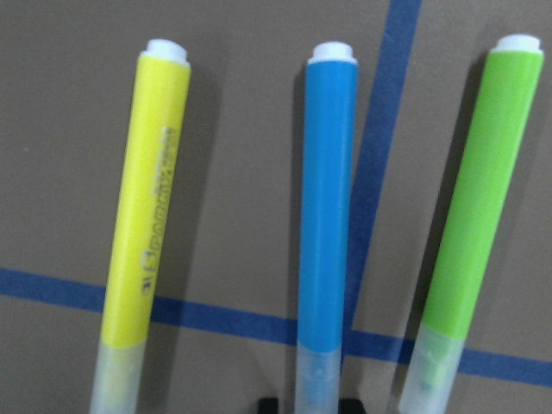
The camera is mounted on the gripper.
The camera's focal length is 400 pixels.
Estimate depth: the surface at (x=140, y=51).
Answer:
Approx. 12.9 centimeters.
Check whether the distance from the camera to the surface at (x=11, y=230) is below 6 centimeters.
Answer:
No.
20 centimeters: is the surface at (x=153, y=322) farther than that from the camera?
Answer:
No.
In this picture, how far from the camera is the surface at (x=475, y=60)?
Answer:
Approx. 13.1 centimeters.
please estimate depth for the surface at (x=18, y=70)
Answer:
Approx. 12.9 centimeters.
